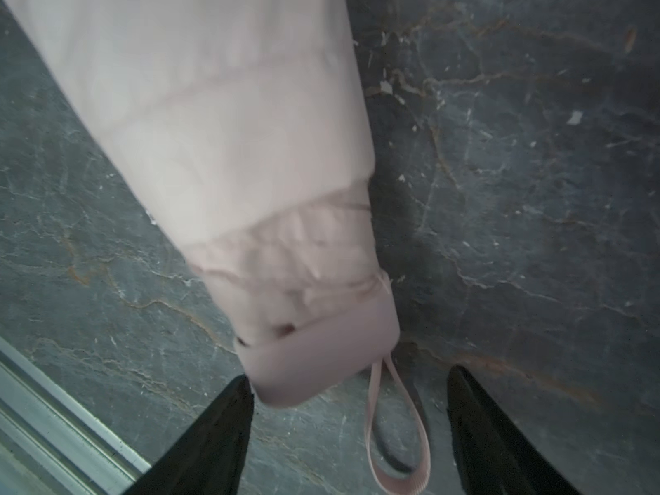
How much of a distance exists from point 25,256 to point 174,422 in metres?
0.12

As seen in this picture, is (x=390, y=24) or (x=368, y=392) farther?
(x=368, y=392)

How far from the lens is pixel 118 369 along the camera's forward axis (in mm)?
156

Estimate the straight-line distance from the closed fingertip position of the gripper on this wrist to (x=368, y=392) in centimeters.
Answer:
2.9

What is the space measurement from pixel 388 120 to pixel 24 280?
0.21 meters

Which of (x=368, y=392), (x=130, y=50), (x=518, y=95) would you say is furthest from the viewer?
(x=368, y=392)

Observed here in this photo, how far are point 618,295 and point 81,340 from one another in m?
0.25

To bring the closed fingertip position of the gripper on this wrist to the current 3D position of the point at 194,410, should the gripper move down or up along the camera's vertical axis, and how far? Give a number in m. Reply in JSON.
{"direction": "down", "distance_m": 0.029}

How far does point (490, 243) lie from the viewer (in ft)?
0.33

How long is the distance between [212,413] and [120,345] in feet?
0.35

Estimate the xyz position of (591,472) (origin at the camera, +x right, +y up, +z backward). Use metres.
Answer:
(0.101, -0.081, -0.103)

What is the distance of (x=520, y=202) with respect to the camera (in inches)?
3.77

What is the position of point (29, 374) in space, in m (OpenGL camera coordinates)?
(-0.177, -0.070, -0.175)

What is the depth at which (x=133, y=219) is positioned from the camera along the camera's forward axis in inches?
5.47

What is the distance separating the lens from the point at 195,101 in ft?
0.22

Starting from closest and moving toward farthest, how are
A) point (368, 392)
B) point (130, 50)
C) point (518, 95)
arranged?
point (130, 50)
point (518, 95)
point (368, 392)

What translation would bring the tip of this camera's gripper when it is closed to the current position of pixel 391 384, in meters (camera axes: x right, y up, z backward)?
(0.020, -0.006, -0.022)

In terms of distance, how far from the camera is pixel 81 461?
17.6 cm

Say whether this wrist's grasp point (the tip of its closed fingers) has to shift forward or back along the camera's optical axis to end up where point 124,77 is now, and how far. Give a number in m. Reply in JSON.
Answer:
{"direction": "back", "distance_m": 0.028}

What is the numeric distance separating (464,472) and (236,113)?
4.55 inches

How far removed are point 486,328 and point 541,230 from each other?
0.04 meters

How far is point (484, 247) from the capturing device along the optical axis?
0.10 m

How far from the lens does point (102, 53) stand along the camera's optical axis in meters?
0.07

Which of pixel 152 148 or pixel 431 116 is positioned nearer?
pixel 152 148

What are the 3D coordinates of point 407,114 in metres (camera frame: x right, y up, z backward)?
(0.029, 0.047, -0.101)

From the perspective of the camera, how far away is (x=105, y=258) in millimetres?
147

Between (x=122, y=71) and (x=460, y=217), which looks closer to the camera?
(x=122, y=71)
